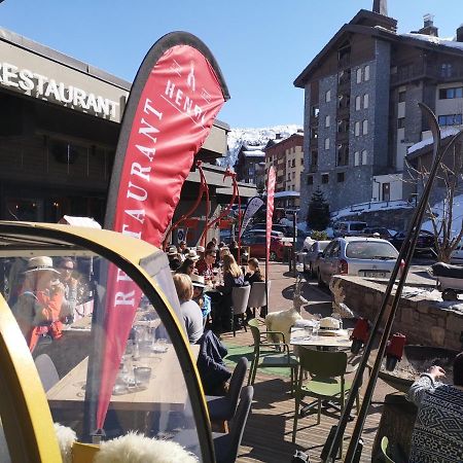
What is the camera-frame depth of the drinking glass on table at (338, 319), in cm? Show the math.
Edge pixels: (333, 311), (342, 328)
Actual span across the line of sight ≈ 26.2 cm
Apparent span = √((342 - 333)² + (328 - 311)²) = 19 px
Focal length ≈ 500 px
Distance = focal length · actual span / apparent span = 500 · 26.2 / 19 = 689.5 cm
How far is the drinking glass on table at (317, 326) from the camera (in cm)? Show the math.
Edge pixels: (317, 313), (316, 336)
Actual span across the line of sight ≈ 28.5 cm
Apparent span = √((317 - 316)² + (336 - 313)²) = 23 px
Distance = focal length · actual span / apparent span = 500 · 28.5 / 23 = 619.6 cm
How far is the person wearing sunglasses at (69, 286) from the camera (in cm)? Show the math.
Edge pixels: (66, 257), (71, 323)
Actual span across the line of sight ≈ 29.1 cm
Apparent span = √((71 - 66)² + (323 - 257)²) = 66 px
Distance = focal length · actual span / apparent span = 500 · 29.1 / 66 = 220.5 cm
